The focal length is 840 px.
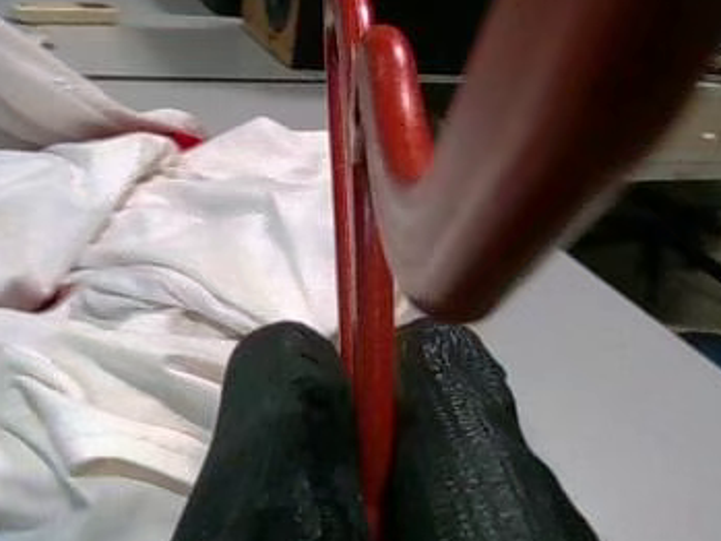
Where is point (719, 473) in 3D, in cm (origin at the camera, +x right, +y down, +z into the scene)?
(16.0, 9.1, 38.4)

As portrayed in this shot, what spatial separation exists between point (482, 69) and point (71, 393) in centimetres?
22.4

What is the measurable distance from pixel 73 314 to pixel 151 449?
9.9cm

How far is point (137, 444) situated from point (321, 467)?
0.18m

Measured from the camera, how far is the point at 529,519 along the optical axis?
0.204 feet

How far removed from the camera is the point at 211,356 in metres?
0.25

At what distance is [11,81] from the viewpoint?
424 millimetres

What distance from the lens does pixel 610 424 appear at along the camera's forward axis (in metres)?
0.41

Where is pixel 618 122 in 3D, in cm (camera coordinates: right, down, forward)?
(1.3, -0.8, 4.4)

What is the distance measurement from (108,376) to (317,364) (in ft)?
0.63

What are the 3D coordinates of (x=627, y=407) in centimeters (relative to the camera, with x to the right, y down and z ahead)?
(13.1, 6.8, 42.1)

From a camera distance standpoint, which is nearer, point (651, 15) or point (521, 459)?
point (651, 15)

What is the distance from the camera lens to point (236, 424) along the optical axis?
7.2cm

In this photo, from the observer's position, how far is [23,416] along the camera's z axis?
24.5 cm

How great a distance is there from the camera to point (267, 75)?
888mm

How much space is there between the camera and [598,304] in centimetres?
52.0

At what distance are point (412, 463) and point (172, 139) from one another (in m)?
0.46

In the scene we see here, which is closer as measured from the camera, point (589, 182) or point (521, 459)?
point (589, 182)

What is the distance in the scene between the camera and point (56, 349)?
10.38 inches

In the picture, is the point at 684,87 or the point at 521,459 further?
the point at 521,459

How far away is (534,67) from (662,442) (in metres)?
0.39
